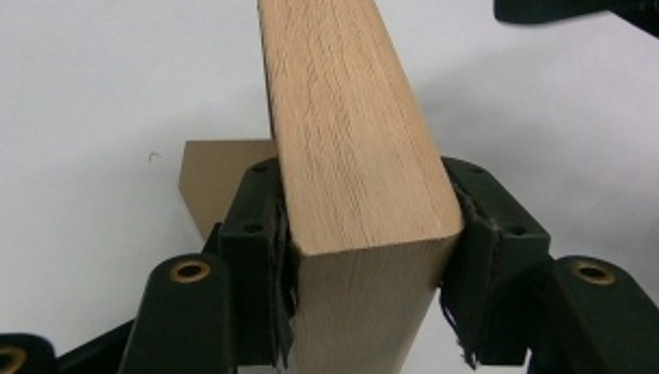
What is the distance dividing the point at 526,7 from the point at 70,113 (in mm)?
213

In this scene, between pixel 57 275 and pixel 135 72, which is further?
pixel 135 72

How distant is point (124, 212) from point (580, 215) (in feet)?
0.767

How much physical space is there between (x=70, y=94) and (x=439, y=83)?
222 millimetres

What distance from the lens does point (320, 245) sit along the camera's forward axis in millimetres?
68

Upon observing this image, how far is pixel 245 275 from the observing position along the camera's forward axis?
74mm

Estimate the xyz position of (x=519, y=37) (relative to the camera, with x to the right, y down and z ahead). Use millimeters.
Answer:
(152, -120, 376)

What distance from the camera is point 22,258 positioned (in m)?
0.181

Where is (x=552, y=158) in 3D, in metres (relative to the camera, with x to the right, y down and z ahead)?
(0.135, -0.017, 0.286)

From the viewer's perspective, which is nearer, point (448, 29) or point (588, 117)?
point (588, 117)

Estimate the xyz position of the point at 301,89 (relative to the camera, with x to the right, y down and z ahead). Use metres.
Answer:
(-0.005, -0.018, 0.087)

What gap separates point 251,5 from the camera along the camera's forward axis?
0.327 meters

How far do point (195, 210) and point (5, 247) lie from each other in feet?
0.244

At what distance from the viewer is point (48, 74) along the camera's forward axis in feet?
0.804

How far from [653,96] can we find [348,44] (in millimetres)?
362

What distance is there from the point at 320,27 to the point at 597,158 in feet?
0.857

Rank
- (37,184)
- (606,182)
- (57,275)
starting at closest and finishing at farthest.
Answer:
(57,275), (37,184), (606,182)

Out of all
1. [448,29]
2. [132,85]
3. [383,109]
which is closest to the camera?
[383,109]

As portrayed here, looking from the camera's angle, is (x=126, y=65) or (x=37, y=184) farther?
(x=126, y=65)

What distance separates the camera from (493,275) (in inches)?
2.68

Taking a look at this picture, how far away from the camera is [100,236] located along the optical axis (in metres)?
0.193

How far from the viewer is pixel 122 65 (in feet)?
0.856

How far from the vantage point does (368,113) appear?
8.4 centimetres
